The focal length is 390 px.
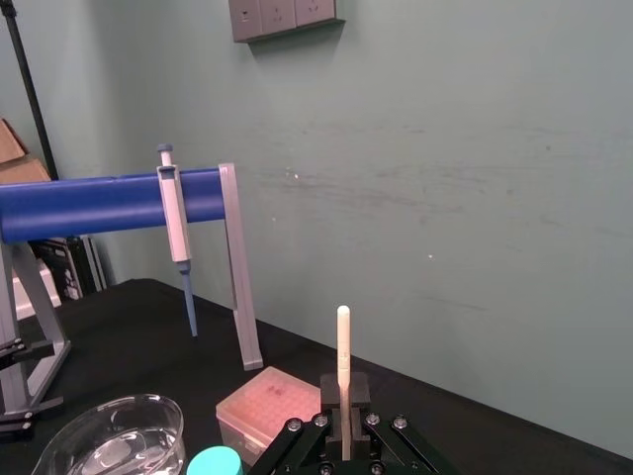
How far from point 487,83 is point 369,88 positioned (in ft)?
0.687

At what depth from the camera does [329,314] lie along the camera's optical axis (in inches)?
37.44

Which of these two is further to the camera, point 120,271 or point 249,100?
point 120,271

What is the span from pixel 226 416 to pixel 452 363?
1.784 ft

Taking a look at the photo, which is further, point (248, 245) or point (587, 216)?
point (248, 245)

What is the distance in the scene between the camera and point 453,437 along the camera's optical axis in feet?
1.358

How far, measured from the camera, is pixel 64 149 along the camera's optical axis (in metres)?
1.554

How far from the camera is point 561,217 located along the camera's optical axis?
0.598 m

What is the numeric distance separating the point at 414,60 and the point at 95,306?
740 mm

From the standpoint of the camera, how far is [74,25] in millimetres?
1250

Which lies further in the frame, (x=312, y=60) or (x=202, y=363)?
(x=312, y=60)

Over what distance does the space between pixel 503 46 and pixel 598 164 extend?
0.731ft

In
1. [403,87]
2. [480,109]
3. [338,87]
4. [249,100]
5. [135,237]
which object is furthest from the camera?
[135,237]

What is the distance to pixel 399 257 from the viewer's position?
79.0 centimetres

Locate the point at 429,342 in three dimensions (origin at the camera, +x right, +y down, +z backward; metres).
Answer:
(0.227, 0.205, -0.806)

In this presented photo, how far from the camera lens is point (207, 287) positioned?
1.238 metres

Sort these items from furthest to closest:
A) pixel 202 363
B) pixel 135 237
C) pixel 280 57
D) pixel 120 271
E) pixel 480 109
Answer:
pixel 120 271
pixel 135 237
pixel 280 57
pixel 480 109
pixel 202 363

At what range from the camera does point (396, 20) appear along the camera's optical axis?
65.8 centimetres

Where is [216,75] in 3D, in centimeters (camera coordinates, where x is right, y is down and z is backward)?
(-25.3, -40.9, -94.1)

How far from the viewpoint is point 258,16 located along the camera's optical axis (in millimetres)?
774

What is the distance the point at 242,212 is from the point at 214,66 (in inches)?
14.22

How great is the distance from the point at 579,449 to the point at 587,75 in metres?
0.474

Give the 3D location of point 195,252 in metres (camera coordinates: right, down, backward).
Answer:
(-0.391, 0.028, -1.219)
